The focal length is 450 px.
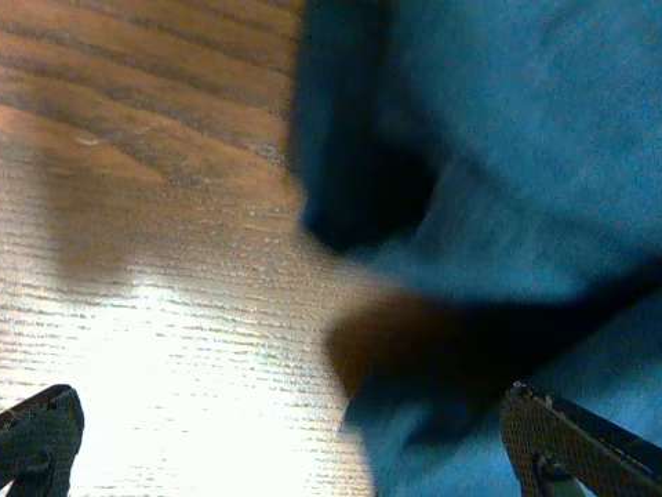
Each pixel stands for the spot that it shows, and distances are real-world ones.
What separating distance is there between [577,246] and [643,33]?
0.083 meters

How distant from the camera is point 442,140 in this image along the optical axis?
16.8 centimetres

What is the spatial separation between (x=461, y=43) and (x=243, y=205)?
0.095m

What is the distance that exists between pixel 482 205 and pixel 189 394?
0.427 feet

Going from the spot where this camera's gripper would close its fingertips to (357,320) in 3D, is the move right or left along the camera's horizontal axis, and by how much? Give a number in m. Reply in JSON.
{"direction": "right", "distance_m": 0.019}

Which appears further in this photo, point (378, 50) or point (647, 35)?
point (647, 35)

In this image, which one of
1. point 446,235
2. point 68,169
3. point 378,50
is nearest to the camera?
point 68,169

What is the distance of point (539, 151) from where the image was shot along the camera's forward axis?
179 millimetres

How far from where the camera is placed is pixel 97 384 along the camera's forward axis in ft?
0.482

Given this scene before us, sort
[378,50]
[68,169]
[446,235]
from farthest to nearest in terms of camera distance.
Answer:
[446,235]
[378,50]
[68,169]

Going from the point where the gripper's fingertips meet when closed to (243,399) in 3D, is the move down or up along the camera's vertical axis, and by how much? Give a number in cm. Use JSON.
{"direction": "down", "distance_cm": 2.2}

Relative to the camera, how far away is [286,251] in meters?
0.160

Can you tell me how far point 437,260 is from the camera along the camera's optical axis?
17.7 cm

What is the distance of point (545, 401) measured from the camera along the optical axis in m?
0.087

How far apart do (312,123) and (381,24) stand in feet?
0.134

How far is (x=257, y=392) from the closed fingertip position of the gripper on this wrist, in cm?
7.7

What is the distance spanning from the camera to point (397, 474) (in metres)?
0.185

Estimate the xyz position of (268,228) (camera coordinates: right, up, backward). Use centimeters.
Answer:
(-2.2, 0.7, -15.6)

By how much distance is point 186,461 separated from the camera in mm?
162

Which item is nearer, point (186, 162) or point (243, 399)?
point (186, 162)

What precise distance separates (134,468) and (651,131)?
0.783 ft

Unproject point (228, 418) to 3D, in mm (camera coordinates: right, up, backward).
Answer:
(-39, -64, -165)

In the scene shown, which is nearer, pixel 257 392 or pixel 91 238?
pixel 91 238

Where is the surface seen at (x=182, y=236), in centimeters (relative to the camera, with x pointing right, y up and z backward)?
(-5.0, 0.4, -14.7)

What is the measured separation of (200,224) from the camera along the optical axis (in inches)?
5.85

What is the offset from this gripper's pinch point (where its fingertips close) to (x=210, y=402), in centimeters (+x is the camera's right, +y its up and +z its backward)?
(-3.5, -2.3, -6.6)

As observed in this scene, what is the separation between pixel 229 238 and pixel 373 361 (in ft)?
0.246
